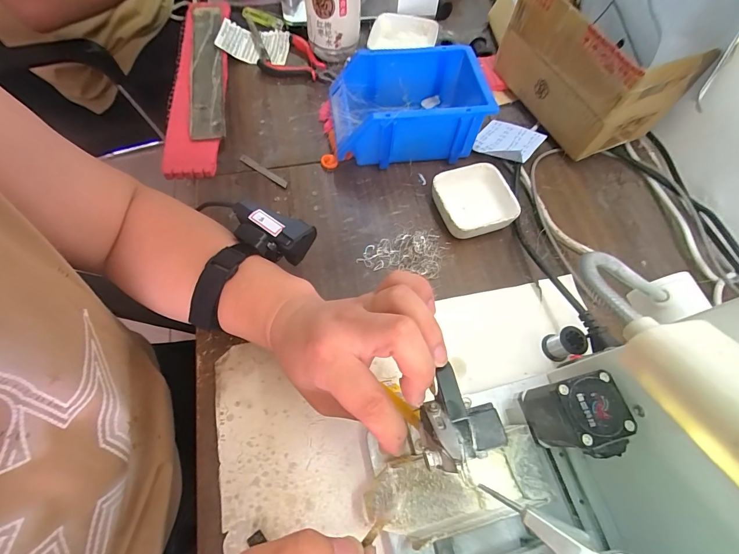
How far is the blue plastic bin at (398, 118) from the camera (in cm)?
44.4
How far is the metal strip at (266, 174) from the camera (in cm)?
43.8
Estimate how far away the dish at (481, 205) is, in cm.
41.7
